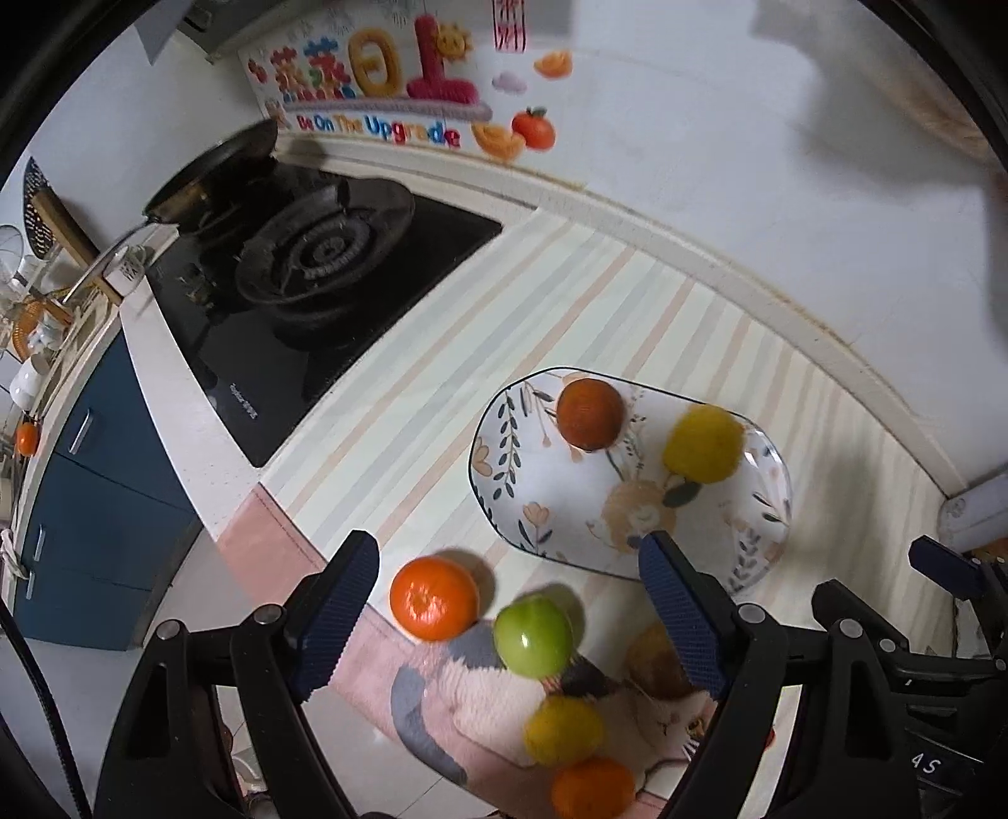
Suppose the yellow fruit near column 704, row 443 is centered in the frame; which way should the camera turn to center the green fruit near column 533, row 636 instead, right or left?
left
If I poke the right side of the green fruit near column 533, row 636, as seen in the image, does it move closer to the yellow fruit near column 704, row 443?
no
Which way should the camera turn, left or right, for the floral plate near column 750, row 554 to still be visible after whatever is at the centre of the current view has left the frame?
right
